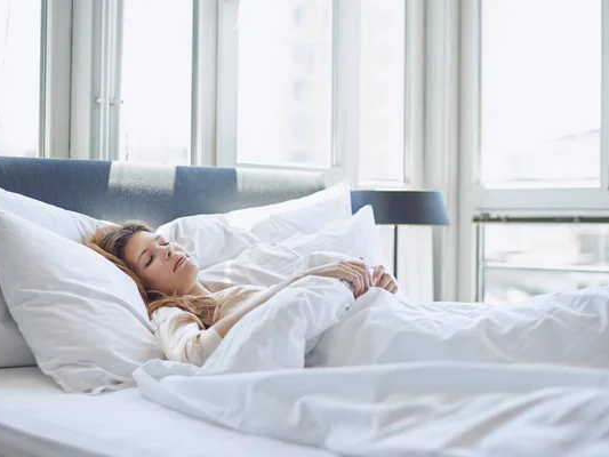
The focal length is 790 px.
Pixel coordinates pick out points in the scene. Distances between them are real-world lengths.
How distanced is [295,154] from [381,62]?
2.59 ft

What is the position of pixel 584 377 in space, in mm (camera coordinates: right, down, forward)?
(437, 233, 1223)

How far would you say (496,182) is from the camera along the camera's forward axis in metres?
3.95

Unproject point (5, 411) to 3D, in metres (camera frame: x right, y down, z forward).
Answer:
(-0.55, 0.34, 1.44)

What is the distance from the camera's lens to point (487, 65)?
4.00 meters

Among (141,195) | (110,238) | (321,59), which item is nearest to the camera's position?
(110,238)

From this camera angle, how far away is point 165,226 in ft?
7.78

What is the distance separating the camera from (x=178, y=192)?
8.52 ft

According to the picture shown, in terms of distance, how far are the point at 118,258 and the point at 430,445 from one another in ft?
3.84

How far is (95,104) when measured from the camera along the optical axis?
281 centimetres

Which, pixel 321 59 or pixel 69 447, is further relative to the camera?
pixel 321 59

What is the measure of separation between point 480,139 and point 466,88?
0.28 m

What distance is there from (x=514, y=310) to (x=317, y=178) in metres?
1.64

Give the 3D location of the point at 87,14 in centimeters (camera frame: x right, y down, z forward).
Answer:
(-77, -76, 279)

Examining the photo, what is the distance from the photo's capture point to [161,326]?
5.90ft

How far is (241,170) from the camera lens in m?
2.84

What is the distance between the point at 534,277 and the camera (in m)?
3.81

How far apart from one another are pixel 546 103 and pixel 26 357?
2.81 m

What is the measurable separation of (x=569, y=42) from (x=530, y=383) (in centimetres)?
286

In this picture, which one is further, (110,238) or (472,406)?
(110,238)

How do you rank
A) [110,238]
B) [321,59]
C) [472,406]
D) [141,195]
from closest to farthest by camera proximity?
[472,406]
[110,238]
[141,195]
[321,59]

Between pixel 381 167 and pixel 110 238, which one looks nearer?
pixel 110 238

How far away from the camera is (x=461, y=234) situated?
404 cm
